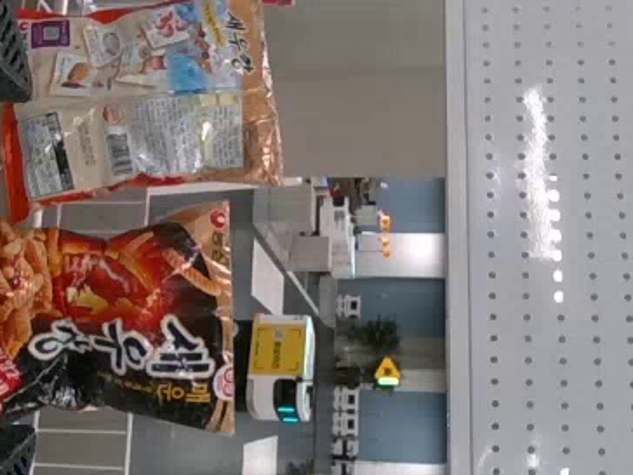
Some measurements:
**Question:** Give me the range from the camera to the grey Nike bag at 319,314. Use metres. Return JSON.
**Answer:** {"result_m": null}

